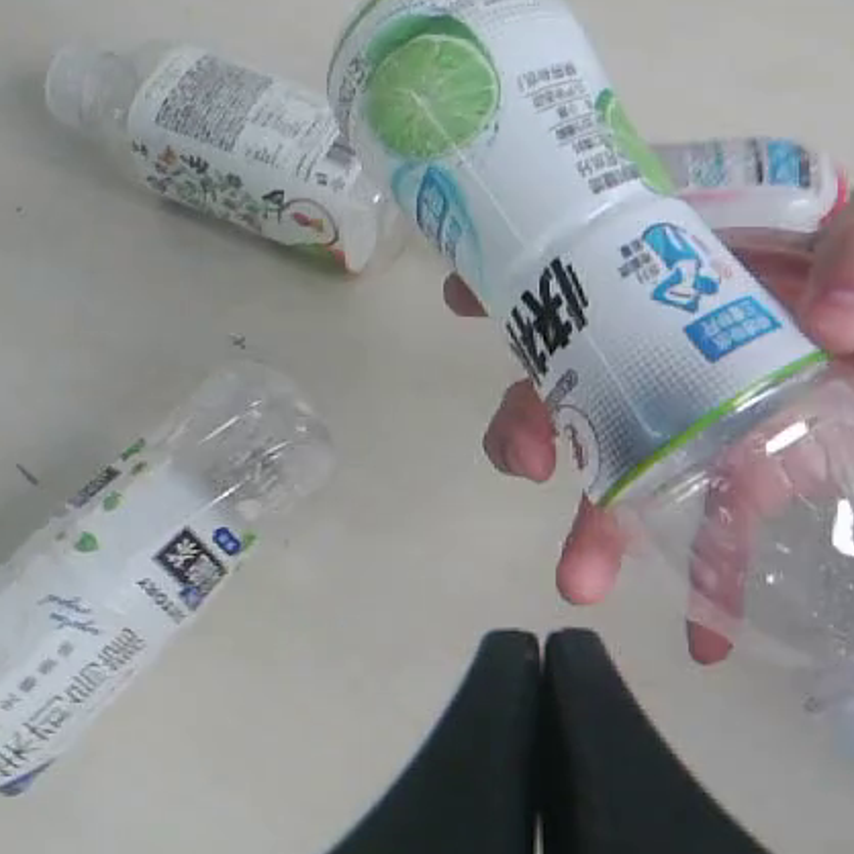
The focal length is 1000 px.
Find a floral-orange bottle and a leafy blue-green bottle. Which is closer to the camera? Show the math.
Floral-orange bottle: pixel (223, 146), depth ≈ 45.6 cm
Leafy blue-green bottle: pixel (80, 597), depth ≈ 35.0 cm
Compare the depths: 35.0 < 45.6
Closer to the camera: leafy blue-green bottle
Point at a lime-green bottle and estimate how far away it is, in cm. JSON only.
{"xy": [591, 303], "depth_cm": 18.5}
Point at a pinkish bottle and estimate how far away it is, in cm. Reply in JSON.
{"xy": [754, 172], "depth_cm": 46.5}
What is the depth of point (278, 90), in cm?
47.1
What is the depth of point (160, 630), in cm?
36.7
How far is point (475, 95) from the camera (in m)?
0.188
